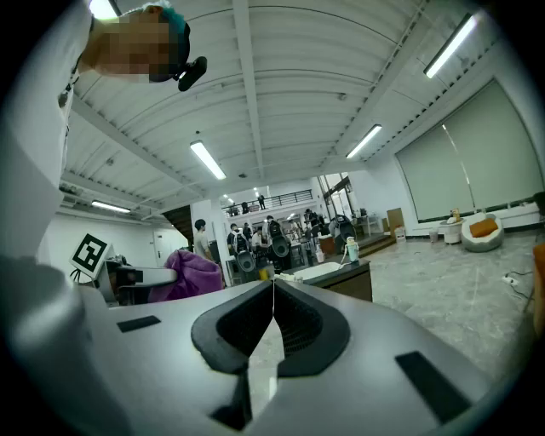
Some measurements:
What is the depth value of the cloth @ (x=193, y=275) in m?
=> 0.19 m or so.
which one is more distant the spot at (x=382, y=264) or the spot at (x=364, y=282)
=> The spot at (x=382, y=264).
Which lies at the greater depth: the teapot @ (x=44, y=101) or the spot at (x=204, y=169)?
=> The camera can't see the teapot from here.
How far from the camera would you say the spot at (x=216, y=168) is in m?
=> Its depth is about 2.20 m.
